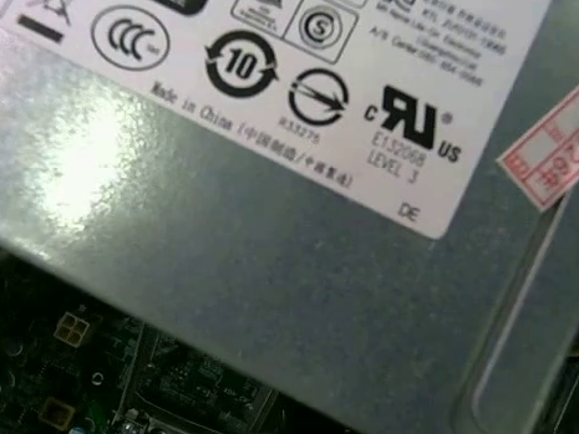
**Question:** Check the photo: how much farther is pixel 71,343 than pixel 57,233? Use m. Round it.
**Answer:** 0.13m

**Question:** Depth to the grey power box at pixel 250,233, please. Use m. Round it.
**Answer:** 0.05m

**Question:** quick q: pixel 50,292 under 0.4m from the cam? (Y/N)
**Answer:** Y

